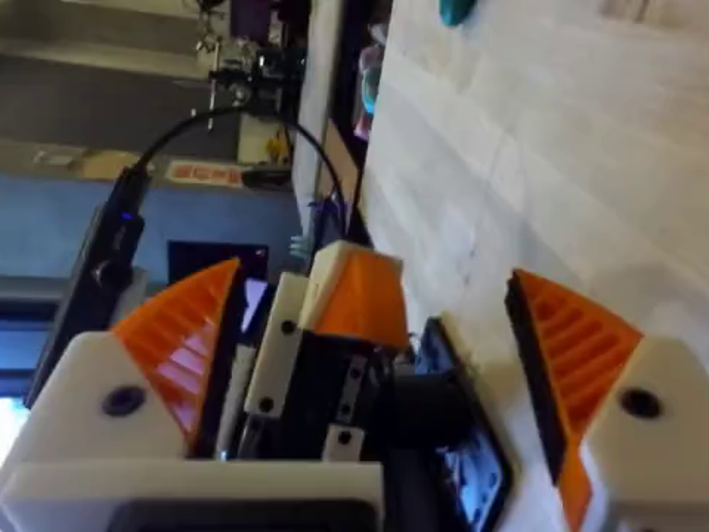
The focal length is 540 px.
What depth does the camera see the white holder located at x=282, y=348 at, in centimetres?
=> Roughly 27.0 cm.
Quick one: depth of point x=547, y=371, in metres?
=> Roughly 0.115 m.
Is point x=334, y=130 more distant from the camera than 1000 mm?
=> Yes.
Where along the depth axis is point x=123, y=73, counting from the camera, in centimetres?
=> Roughly 536.1 cm.
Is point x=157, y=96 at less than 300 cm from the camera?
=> No.
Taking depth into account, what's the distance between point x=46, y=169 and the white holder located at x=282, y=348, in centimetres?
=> Roughly 307.7 cm.
